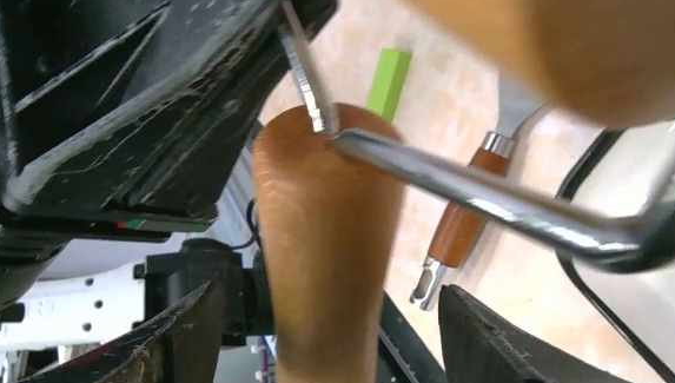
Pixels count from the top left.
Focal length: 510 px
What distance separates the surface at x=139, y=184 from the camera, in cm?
Approximately 13.2 cm
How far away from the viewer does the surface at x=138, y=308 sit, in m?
Approximately 0.387 m
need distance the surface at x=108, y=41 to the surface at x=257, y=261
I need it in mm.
Approximately 446 mm
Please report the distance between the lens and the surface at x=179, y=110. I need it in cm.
Approximately 11.2 cm
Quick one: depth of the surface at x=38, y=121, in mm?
Approximately 127 mm
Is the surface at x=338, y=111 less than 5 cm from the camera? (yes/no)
No
